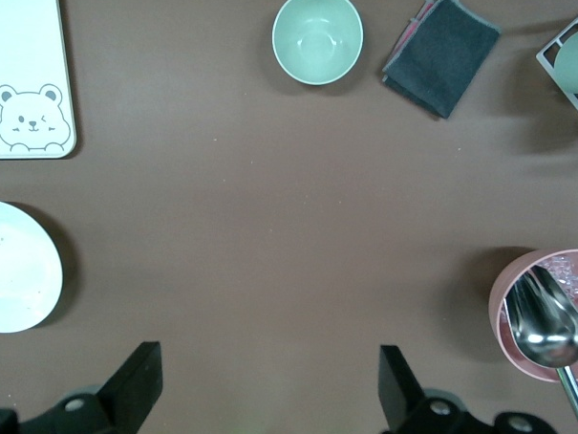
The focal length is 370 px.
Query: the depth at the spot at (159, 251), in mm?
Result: Close to 614 millimetres.
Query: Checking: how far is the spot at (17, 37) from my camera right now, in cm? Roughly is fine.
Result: I'd estimate 56 centimetres.
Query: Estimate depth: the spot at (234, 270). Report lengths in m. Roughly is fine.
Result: 0.61 metres, roughly.
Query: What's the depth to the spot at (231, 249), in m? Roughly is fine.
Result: About 0.61 metres from the camera.
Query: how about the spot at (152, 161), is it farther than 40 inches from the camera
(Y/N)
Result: N.
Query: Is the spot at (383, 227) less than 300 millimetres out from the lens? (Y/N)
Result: N.
